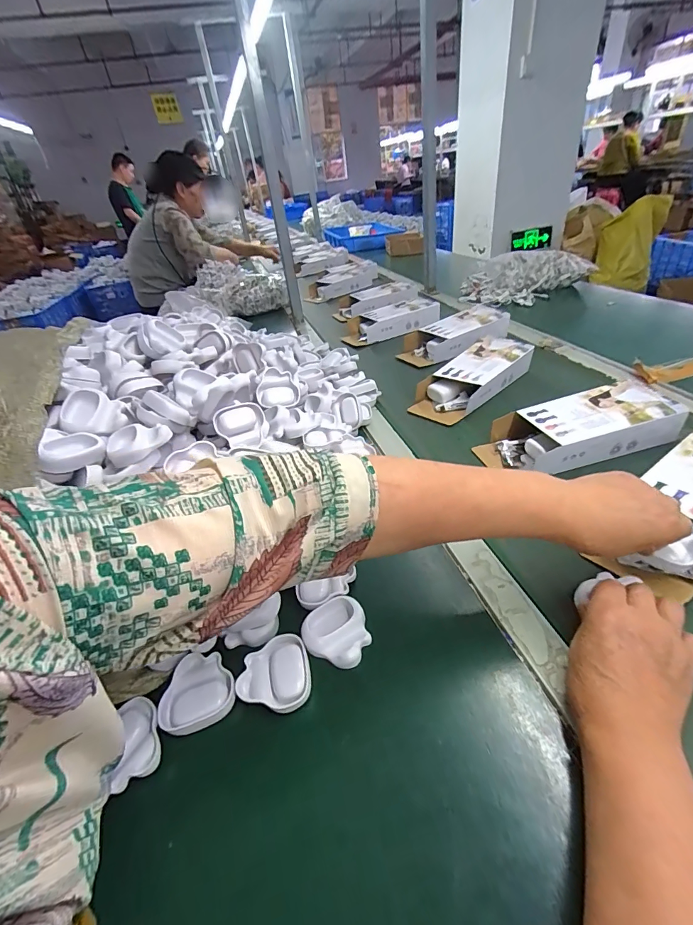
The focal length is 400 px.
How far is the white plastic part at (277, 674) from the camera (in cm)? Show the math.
Edges: (282, 634), (282, 714)
True size ≈ 7.1 cm
Size in the image = 714 - 634 = 80 px
Depth = focal length · true size / size in the image = 400 · 7.1 / 80 = 35.5 cm
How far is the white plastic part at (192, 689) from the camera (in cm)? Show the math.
Edges: (195, 652), (195, 733)
True size ≈ 7.3 cm
Size in the image = 733 - 652 = 81 px
Depth = focal length · true size / size in the image = 400 · 7.3 / 81 = 36.0 cm
